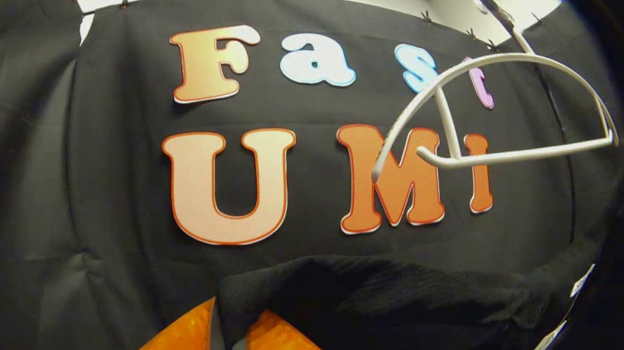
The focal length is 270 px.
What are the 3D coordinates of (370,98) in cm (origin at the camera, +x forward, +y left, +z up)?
(72.9, -17.9, 24.5)

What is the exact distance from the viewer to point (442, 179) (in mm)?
740

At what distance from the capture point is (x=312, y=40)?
0.725 meters

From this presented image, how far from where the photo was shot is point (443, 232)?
0.721 m

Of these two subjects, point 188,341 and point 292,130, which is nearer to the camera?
point 188,341

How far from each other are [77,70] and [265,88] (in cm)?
59.8

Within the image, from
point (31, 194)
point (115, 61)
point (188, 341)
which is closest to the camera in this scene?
point (188, 341)

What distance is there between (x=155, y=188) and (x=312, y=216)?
16.19 inches

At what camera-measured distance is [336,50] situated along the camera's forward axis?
72.9 cm

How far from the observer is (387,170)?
0.701 metres

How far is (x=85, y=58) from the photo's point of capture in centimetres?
52.6

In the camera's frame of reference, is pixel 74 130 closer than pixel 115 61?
Yes

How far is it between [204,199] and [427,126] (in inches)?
26.96

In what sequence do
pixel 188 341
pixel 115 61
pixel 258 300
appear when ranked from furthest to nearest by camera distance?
1. pixel 115 61
2. pixel 258 300
3. pixel 188 341

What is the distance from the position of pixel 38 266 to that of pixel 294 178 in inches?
26.20

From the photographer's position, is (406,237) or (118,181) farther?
(406,237)

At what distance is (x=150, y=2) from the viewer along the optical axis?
64.0 centimetres

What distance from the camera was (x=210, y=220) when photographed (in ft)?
1.975

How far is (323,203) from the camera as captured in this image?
0.664 meters

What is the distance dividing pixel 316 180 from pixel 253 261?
0.908 ft

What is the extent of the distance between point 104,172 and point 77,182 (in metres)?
0.081

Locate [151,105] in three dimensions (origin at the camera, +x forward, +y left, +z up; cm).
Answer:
(59.4, 42.0, 22.1)

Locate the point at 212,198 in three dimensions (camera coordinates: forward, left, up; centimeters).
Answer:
(61.0, 24.0, -6.8)
